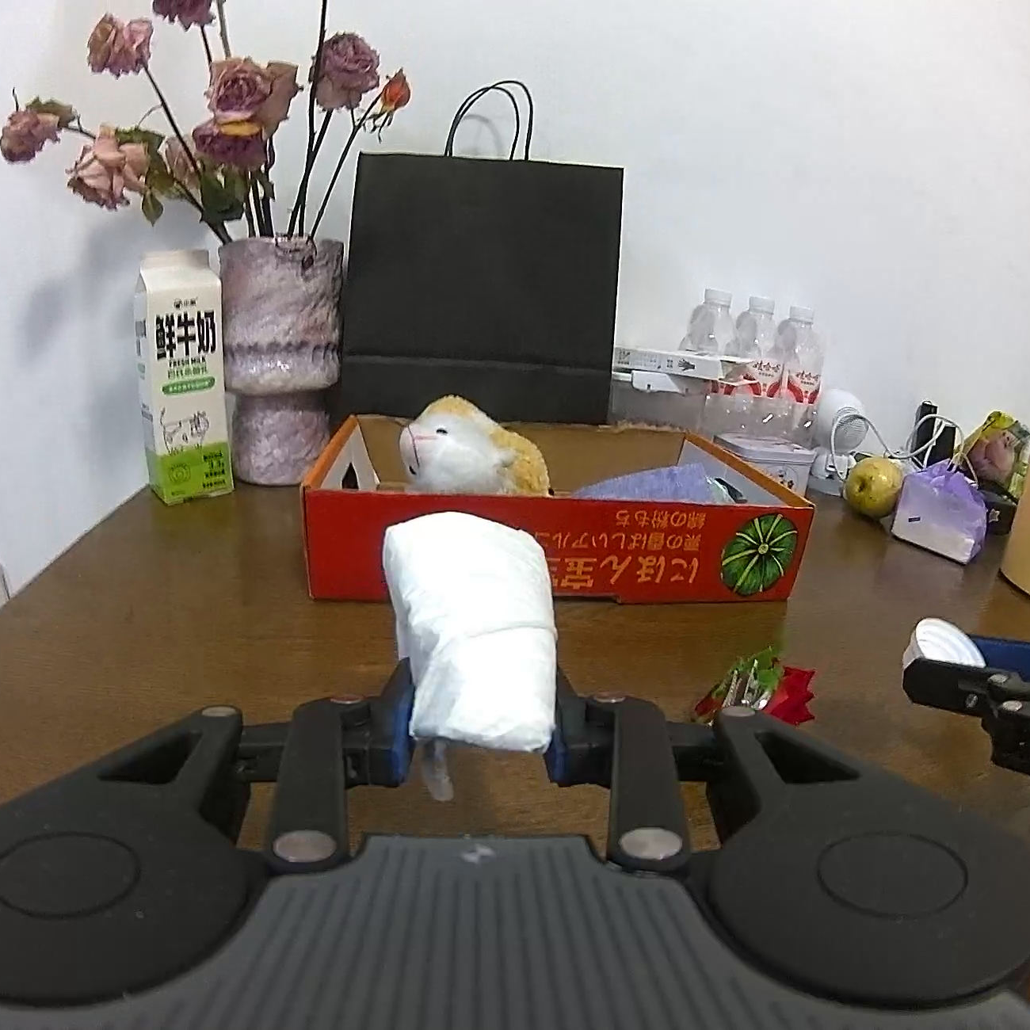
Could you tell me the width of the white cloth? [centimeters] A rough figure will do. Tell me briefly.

4 cm

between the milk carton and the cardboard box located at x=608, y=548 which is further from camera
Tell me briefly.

My answer is the milk carton.

